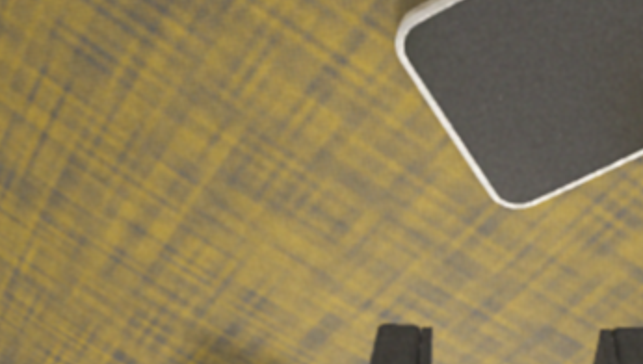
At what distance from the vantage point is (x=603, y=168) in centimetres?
21.7

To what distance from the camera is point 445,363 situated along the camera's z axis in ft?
0.93

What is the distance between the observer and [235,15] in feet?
0.72

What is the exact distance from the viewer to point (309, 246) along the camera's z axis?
261 mm

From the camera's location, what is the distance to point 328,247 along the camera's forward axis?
26.0 cm
